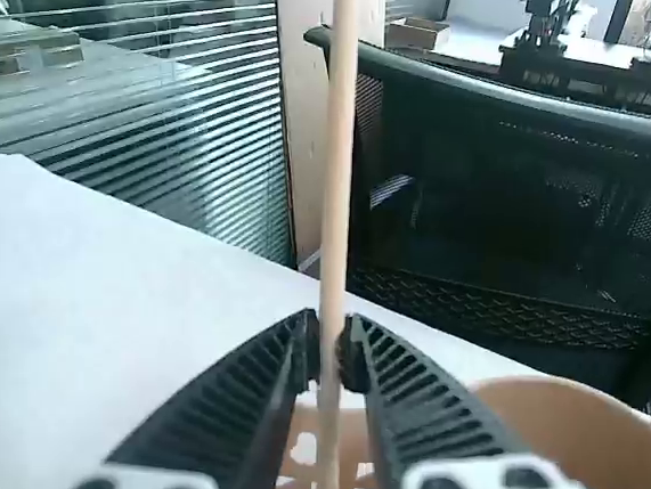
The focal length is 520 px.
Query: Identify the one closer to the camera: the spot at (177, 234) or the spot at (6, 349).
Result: The spot at (6, 349)
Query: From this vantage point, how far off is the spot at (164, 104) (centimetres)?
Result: 93.0 cm
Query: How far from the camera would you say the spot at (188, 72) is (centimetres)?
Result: 95.5 cm
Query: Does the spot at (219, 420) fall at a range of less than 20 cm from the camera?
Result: Yes
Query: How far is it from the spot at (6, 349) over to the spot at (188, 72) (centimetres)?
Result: 69.8 cm
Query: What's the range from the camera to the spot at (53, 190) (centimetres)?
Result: 55.8 cm
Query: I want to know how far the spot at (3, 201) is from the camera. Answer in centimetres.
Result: 53.2 cm
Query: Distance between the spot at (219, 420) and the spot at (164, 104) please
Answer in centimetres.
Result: 92.4 cm
